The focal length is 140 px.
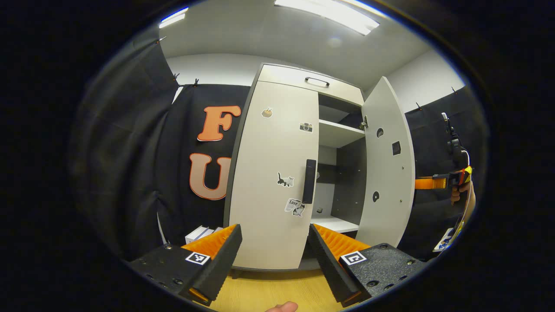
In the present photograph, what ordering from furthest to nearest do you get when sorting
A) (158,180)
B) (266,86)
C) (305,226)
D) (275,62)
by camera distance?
(275,62), (158,180), (266,86), (305,226)

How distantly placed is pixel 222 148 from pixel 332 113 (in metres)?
0.711

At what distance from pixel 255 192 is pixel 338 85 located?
0.665 metres

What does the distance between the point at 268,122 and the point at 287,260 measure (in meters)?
0.560

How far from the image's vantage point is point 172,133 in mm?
737

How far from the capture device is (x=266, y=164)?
0.417 metres

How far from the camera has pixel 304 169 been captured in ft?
1.425

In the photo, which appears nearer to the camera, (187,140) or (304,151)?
(304,151)

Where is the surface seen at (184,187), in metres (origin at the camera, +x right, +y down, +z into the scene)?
(-0.614, 0.228, 0.763)

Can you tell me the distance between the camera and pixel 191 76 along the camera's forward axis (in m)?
1.276

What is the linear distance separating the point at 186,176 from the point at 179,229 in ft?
1.549

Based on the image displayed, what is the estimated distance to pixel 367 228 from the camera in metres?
0.383

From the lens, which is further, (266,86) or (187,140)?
(187,140)

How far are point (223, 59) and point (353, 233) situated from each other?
2518mm

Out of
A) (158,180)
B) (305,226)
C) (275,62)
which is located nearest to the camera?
(305,226)

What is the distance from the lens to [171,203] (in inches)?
27.43

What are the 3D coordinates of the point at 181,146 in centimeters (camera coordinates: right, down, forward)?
(-64.8, -9.0, 78.7)

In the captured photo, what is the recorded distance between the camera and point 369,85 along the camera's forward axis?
1847 millimetres

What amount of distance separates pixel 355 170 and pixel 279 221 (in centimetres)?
44.6

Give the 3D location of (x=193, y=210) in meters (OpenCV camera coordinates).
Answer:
(-0.568, 0.406, 0.758)

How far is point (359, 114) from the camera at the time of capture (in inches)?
22.72

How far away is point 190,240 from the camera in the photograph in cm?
30.1

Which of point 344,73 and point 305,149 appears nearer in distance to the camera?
point 305,149
